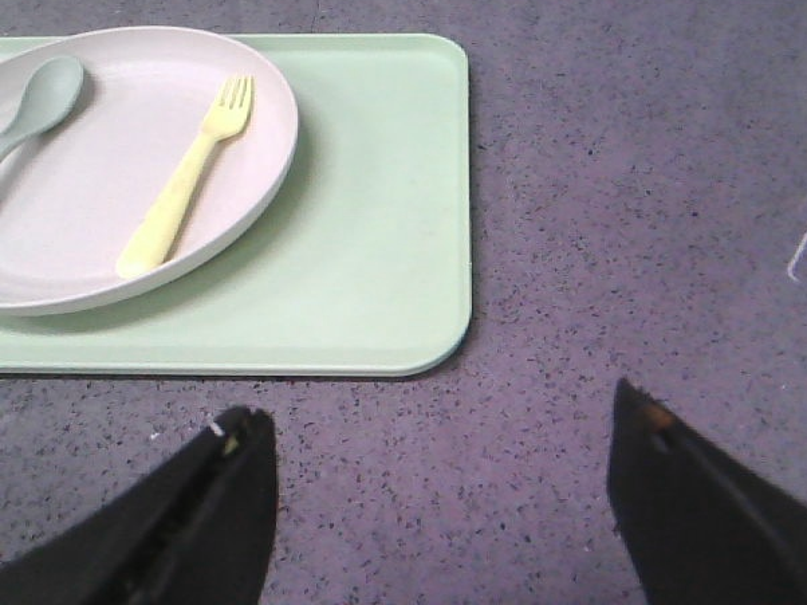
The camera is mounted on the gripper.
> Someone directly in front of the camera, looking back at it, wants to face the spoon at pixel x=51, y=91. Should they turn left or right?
right
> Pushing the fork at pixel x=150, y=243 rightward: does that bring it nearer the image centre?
yes
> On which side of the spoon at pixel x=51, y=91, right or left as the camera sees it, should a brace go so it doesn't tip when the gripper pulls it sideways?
right
